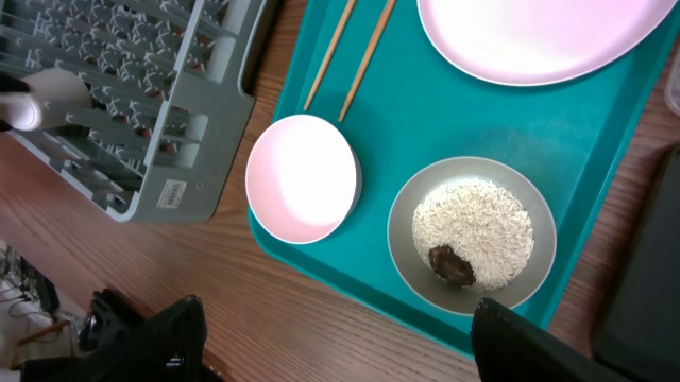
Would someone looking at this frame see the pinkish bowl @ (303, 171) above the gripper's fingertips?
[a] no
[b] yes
[b]
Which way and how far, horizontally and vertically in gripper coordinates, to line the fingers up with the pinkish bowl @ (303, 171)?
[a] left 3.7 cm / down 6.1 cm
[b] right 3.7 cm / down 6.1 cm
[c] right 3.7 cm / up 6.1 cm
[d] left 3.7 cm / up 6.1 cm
[a]
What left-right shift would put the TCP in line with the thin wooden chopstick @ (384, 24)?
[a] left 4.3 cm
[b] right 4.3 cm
[b]
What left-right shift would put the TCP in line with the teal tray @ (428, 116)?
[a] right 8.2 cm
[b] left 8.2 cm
[a]
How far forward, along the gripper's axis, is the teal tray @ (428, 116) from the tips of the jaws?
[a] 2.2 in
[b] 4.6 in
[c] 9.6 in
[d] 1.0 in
[c]
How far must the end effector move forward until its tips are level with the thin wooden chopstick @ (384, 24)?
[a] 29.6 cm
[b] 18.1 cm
[a]
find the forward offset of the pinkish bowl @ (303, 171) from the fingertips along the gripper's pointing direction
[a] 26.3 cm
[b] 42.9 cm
[a]
